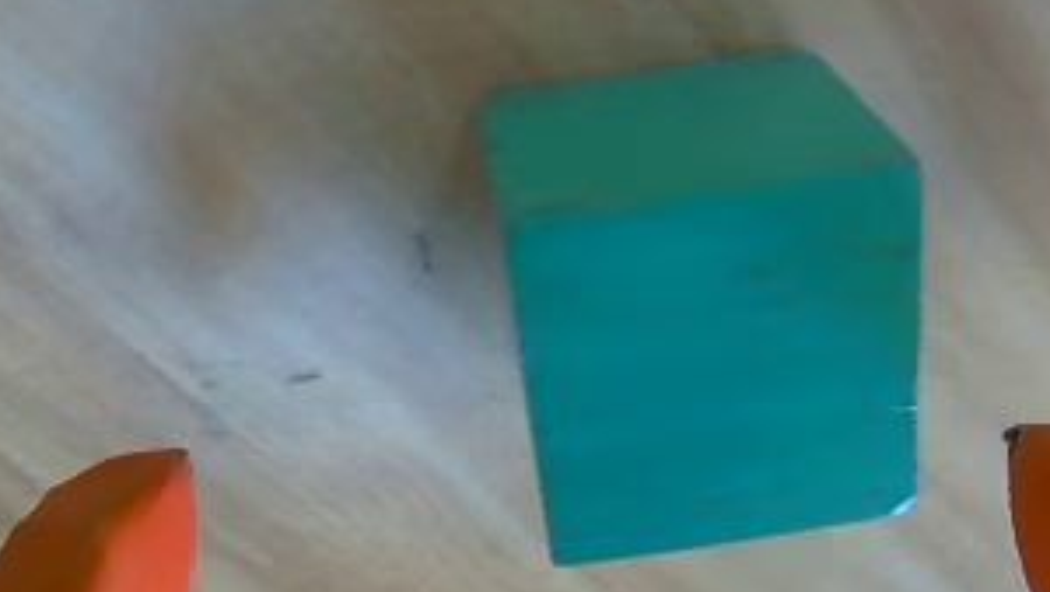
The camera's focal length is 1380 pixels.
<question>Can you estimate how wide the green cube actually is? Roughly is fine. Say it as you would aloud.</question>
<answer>forty millimetres</answer>
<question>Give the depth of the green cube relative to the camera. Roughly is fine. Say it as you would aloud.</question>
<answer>one hundred thirty-four millimetres</answer>
